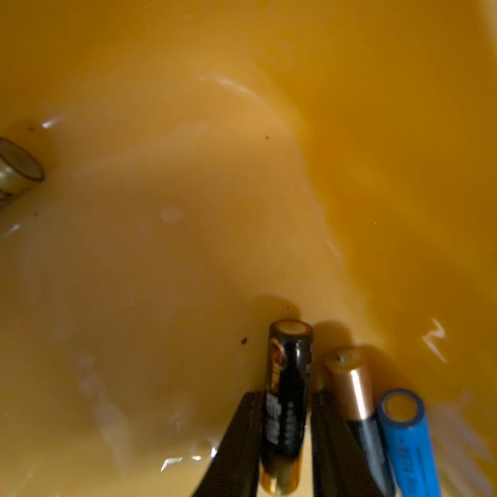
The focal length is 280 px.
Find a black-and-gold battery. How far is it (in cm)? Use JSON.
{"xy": [288, 366], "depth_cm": 7.9}
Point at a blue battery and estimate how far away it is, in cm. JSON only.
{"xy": [401, 408], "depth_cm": 8.6}
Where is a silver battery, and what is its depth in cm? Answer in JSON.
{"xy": [1, 171], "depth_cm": 7.0}
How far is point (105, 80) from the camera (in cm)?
7.8
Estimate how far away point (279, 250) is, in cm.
9.1
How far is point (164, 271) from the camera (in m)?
0.087
